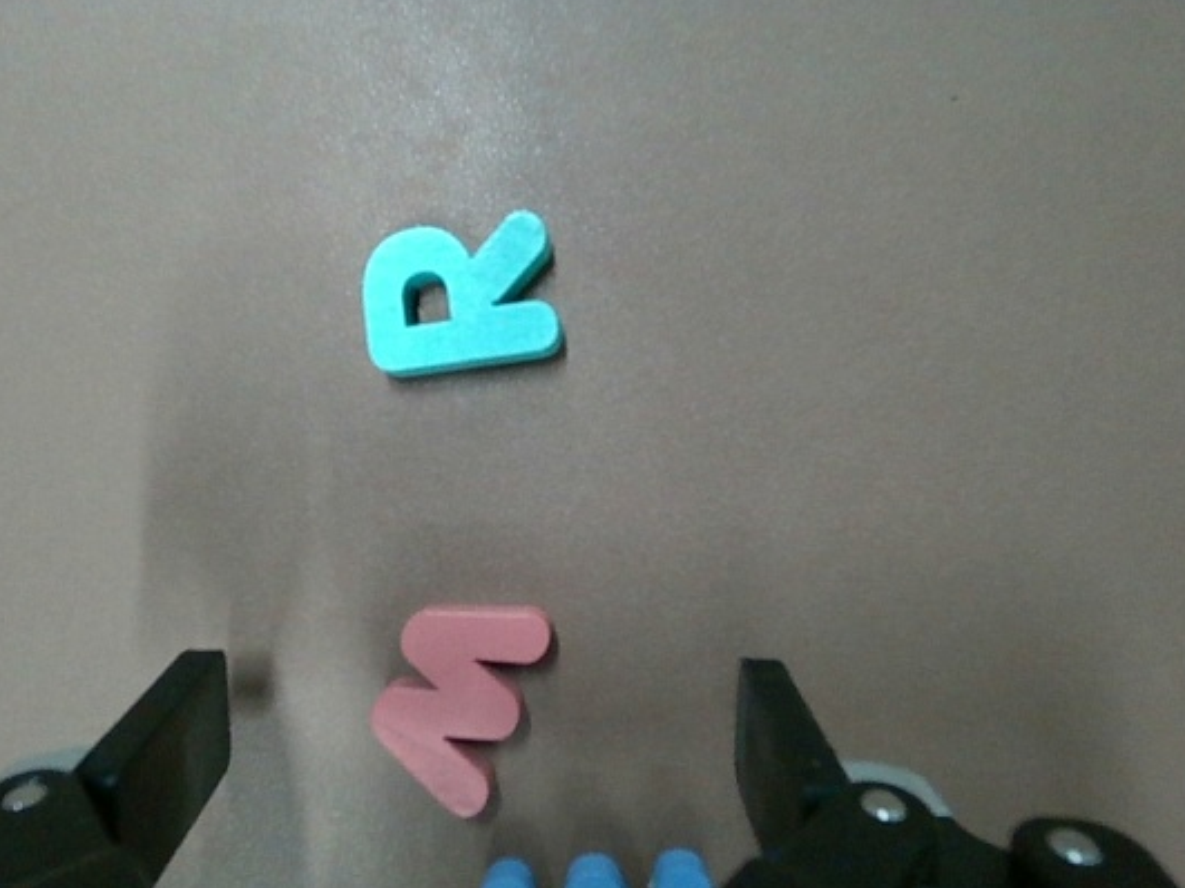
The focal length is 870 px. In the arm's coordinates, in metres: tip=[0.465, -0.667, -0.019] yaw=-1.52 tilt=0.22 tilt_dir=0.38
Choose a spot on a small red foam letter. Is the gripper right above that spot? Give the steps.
Small red foam letter: pixel (425, 724)
Spot straight below the gripper: (483, 702)
Error right in the picture ≈ -0.008 m
Error up in the picture ≈ 0.001 m
Picture right, in the arm's axes = (cos(yaw), sin(yaw)) = (cos(-1.52), sin(-1.52)) = (0.051, -0.999)
Picture up, in the arm's axes = (-sin(yaw), cos(yaw)) = (0.999, 0.051)
Move = error right × picture right + error up × picture up = -0.008 × (0.051, -0.999) + 0.001 × (0.999, 0.051) = (0.001, 0.008) m
Goal = tip + move = (0.465, -0.667) + (0.001, 0.008) = (0.466, -0.659) m
Length of the move = √(0.001² + 0.008²) = 0.008 m
Lined up (within 0.02 m)? 0.008 < 0.02, so yes
